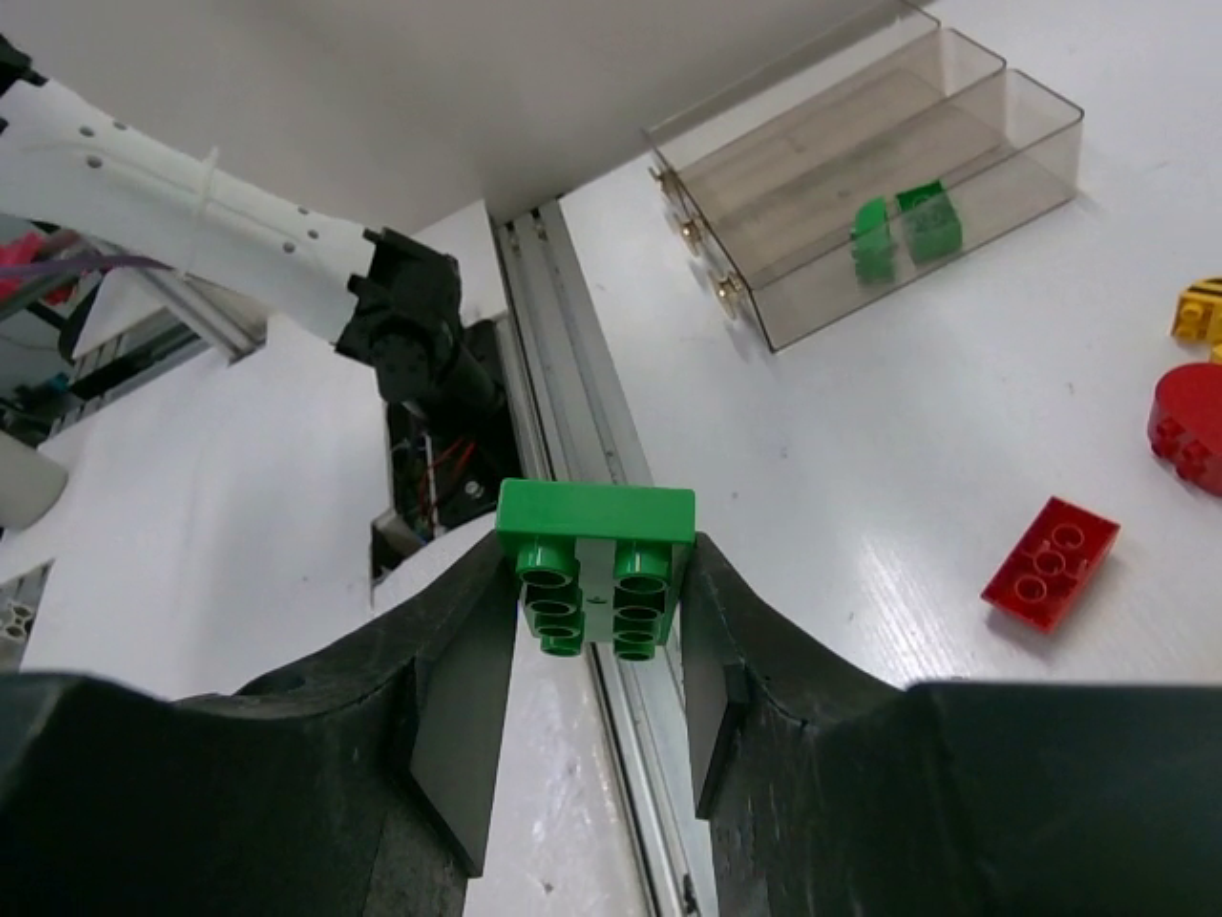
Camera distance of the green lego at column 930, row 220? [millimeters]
about 463 mm

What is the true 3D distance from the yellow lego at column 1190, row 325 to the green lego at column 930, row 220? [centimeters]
about 15.2 cm

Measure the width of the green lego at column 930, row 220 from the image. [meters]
about 0.033 m

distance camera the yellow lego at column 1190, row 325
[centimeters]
about 38.9 cm

